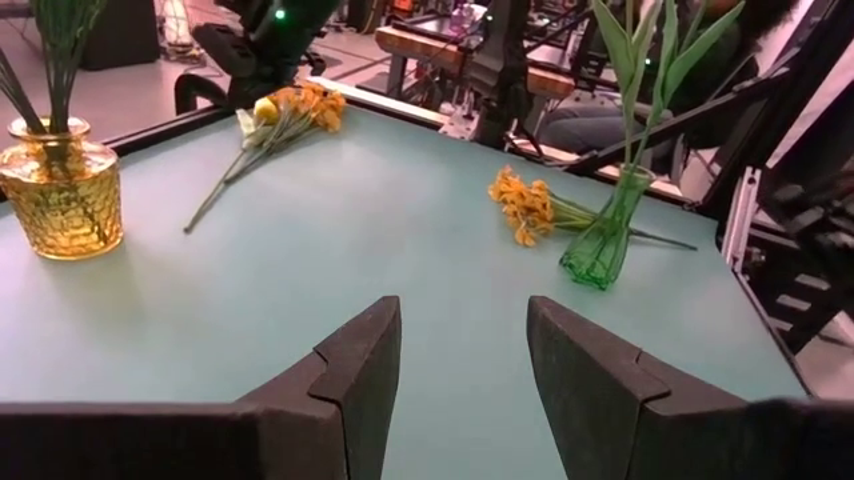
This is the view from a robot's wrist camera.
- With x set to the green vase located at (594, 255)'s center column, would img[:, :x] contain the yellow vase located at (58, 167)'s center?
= yes
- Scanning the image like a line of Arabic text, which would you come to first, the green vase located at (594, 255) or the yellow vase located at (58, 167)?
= the green vase
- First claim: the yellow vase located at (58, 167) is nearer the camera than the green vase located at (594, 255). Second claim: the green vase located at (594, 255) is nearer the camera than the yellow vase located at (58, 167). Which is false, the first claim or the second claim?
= the second claim
